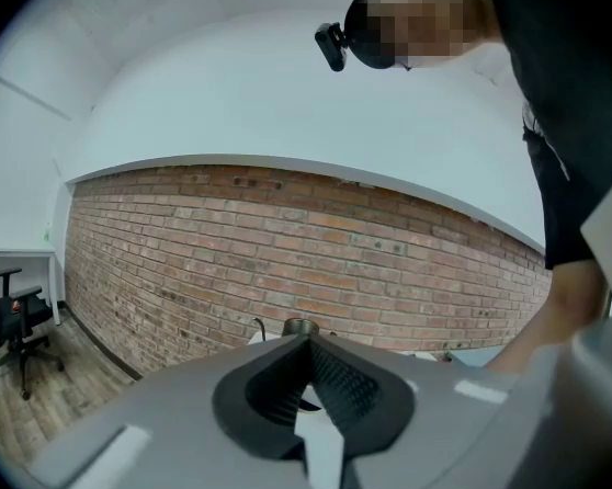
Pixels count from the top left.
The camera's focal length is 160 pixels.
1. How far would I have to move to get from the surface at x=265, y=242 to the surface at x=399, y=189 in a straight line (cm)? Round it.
Approximately 57 cm.
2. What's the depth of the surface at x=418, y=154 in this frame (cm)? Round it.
Somewhere near 51 cm.
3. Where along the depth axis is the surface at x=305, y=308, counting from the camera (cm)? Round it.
63 cm from the camera.
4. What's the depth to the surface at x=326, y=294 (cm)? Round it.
Roughly 63 cm from the viewpoint.
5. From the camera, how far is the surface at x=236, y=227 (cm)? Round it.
The depth is 67 cm.
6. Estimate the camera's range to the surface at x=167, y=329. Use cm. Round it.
It's about 65 cm away.
